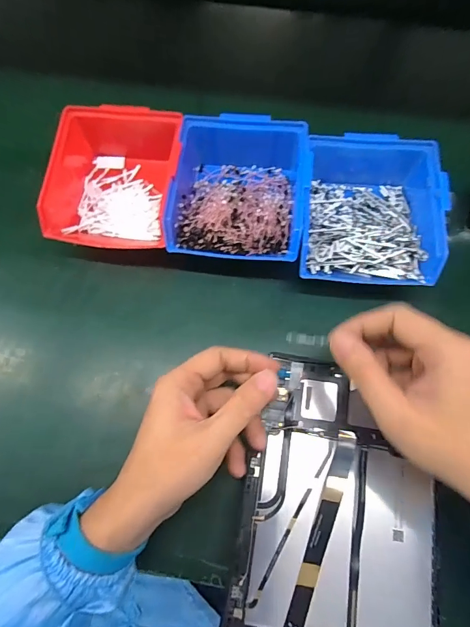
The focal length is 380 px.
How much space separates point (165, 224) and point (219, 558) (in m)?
0.284

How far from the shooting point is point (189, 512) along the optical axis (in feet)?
1.060

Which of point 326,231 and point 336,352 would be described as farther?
point 326,231

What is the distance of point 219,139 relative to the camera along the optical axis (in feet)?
1.258

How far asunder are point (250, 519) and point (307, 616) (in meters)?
0.075

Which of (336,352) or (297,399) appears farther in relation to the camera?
(297,399)

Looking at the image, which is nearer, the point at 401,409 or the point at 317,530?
the point at 401,409

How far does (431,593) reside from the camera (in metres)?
0.275

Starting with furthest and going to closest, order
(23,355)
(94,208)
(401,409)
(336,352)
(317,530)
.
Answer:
1. (94,208)
2. (23,355)
3. (317,530)
4. (336,352)
5. (401,409)

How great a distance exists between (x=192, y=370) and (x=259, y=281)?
15.1 centimetres

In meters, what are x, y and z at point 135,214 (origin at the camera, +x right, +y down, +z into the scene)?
(-0.102, -0.102, 0.391)

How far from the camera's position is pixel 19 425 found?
348 millimetres

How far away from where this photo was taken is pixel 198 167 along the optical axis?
0.423 metres

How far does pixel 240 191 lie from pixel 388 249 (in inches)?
6.20

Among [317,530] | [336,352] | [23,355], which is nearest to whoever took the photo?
[336,352]

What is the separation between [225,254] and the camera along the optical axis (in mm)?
357

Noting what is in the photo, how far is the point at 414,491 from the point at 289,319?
0.584 feet

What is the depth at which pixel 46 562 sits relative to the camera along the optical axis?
0.777ft

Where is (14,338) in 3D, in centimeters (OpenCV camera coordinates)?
(-21.4, 2.4, 36.9)

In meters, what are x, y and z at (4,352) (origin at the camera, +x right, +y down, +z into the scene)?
(-0.220, 0.037, 0.363)

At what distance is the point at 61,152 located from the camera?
36.8cm

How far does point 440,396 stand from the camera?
222 millimetres

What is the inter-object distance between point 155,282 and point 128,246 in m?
0.046
